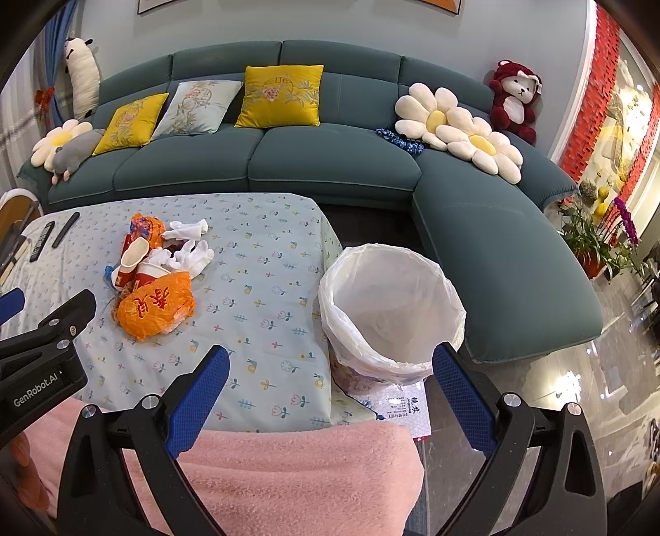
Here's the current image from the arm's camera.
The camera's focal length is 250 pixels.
[request] how far away is the spot at pixel (348, 127) from the spot at pixel (371, 417)
Report lengths in m. No need to be exact.
[reply] 1.29m
[request] Tell me the distance from the viewpoint to the orange plastic bag at (156, 306). Report lengths in m. No need to be exact. (Use none if it's out of view.)
[reply] 0.33m
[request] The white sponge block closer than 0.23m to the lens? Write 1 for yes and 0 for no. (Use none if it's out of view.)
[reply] none
[request] Locate a white liner and estimate the distance from the camera (m). (Use none if it's out of view.)
[reply] (391, 309), 0.58m
[request] I want the one farther from the camera, the spot at pixel (156, 282) or the spot at pixel (515, 294).
[reply] the spot at pixel (515, 294)
